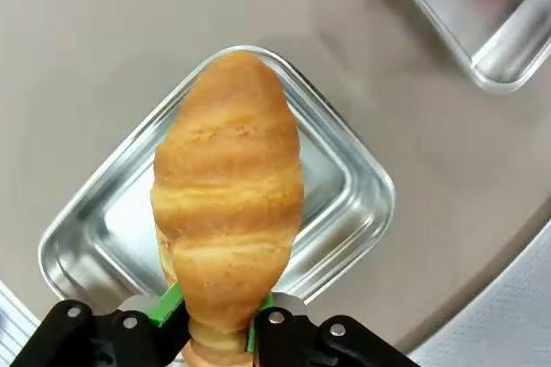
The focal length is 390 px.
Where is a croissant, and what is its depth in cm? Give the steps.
Location: (228, 186)
Edge pixels: (156, 222), (300, 222)
Apparent span = 300 − 156 = 144 px
Real span ≈ 4.3 cm
Distance from the camera = focal length × real span ÷ apparent span = 390 × 4.3 ÷ 144 = 11.6 cm
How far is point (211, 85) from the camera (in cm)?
11.2
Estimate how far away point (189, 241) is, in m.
0.110
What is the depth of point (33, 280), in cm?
27.3
